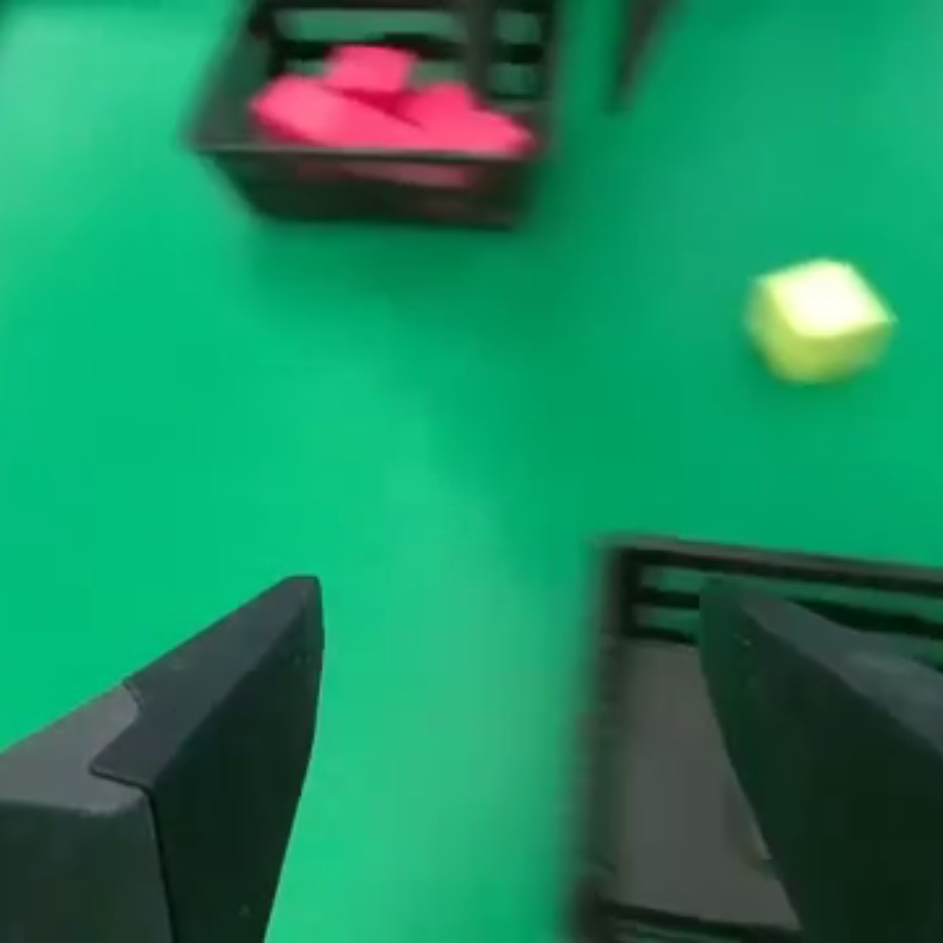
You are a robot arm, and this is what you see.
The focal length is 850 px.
**Question:** If the yellow cube @ <821, 323> is towed to the right on screen, is it being pulled toward the salmon-pink block @ <365, 74>?
**Answer:** no

**Question:** Suppose the wrist-camera picture is spun 180 degrees. Of the salmon-pink block @ <365, 74> or the yellow cube @ <821, 323>, which ends up closer to the image's top?
**Answer:** the yellow cube

**Question:** In image pixel coordinates, with x growing rightward, does the yellow cube @ <821, 323> have a larger x value than the salmon-pink block @ <365, 74>?
**Answer:** yes

